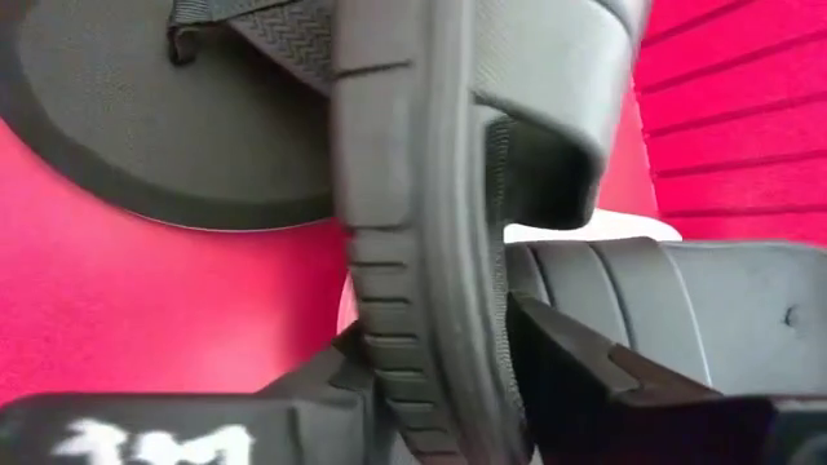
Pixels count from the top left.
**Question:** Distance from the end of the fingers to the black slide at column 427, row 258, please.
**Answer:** 2.0 inches in a straight line.

